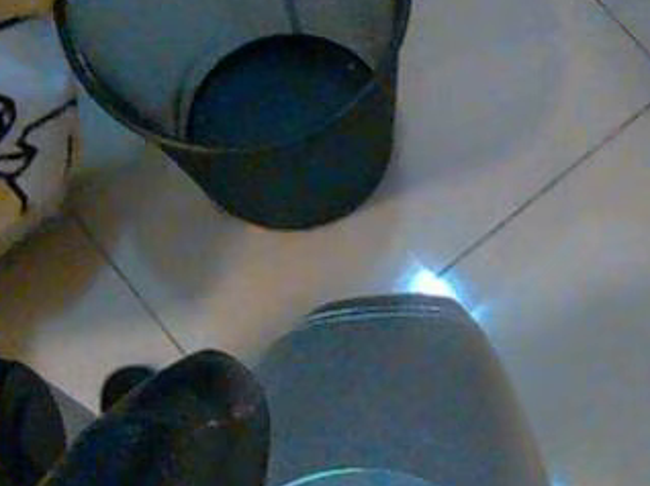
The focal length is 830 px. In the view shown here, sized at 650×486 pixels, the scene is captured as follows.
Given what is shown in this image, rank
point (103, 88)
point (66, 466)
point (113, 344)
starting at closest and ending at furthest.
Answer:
1. point (66, 466)
2. point (103, 88)
3. point (113, 344)

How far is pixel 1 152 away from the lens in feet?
1.806

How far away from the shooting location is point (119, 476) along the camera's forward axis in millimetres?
70

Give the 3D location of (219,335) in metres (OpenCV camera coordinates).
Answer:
(-0.087, 0.079, 0.717)

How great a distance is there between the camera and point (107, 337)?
2.381ft

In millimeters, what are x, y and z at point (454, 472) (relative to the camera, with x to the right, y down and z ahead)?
(25, 45, 159)

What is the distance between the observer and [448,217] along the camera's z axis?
730 mm

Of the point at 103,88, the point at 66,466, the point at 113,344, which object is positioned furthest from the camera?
the point at 113,344

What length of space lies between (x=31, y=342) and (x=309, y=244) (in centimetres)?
24.2

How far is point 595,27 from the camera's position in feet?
2.559

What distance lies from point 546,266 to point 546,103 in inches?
6.23

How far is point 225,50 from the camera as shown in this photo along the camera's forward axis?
2.486 feet

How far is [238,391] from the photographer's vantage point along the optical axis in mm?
93

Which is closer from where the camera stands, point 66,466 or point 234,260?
point 66,466

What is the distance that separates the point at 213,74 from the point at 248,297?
0.647 ft

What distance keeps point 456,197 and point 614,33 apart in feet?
0.747

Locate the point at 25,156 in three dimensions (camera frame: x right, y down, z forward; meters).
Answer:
(-0.186, -0.053, 0.567)

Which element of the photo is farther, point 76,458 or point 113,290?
point 113,290

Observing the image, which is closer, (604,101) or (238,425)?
(238,425)

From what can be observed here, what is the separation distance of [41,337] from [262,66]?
11.70 inches

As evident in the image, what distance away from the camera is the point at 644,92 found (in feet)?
2.473

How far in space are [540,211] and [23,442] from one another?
47.2 cm

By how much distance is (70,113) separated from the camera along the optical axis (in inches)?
22.95
